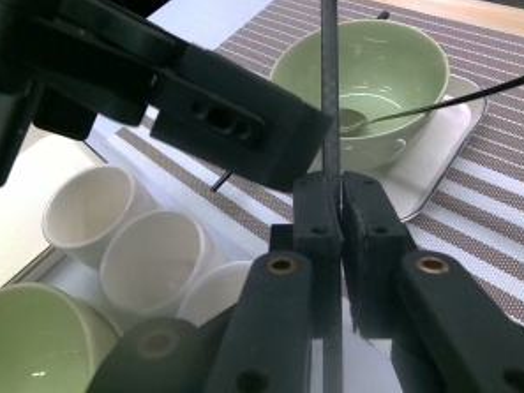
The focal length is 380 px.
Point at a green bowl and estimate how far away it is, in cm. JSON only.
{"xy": [394, 71], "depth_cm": 29.9}
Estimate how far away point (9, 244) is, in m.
0.318
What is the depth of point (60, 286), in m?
0.289
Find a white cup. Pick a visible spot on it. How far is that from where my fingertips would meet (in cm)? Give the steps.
Where the fingertips would meet: pixel (329, 202), depth ≈ 11.2 cm
White cup: pixel (103, 198), depth ≈ 26.7 cm
Forward = object depth - fingertip depth = 26.7 - 11.2 = 15.5 cm
Right of the fingertips ≈ -14.6 cm
Down from the fingertips ≈ 0.6 cm
Distance = √(forward² + right² + down²) = √(15.5² + (-14.6)² + 0.6²) = 21.3 cm
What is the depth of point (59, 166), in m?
0.358
